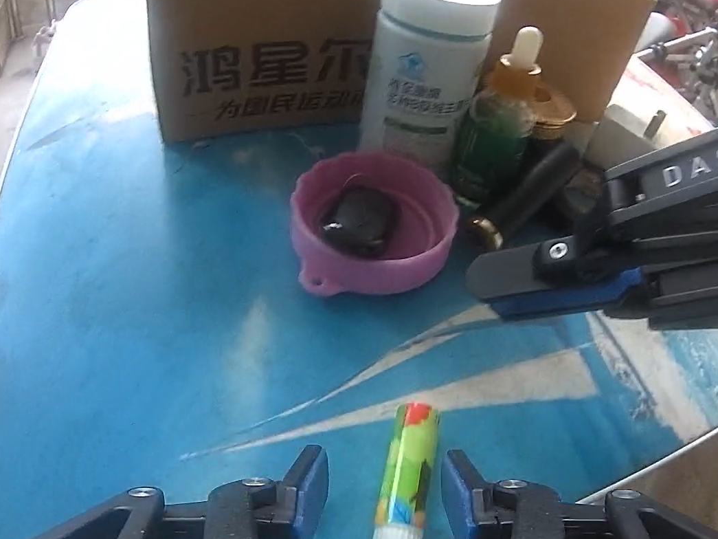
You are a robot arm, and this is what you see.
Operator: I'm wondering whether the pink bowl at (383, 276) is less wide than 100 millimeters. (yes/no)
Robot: Yes.
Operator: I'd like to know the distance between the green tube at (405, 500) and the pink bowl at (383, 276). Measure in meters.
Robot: 0.085 meters.
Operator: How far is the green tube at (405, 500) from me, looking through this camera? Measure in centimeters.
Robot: 14.4 centimeters.
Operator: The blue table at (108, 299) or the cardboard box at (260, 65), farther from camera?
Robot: The cardboard box.
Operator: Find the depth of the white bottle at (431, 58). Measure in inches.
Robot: 7.3 inches.
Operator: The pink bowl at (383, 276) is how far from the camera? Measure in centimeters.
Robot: 19.2 centimeters.
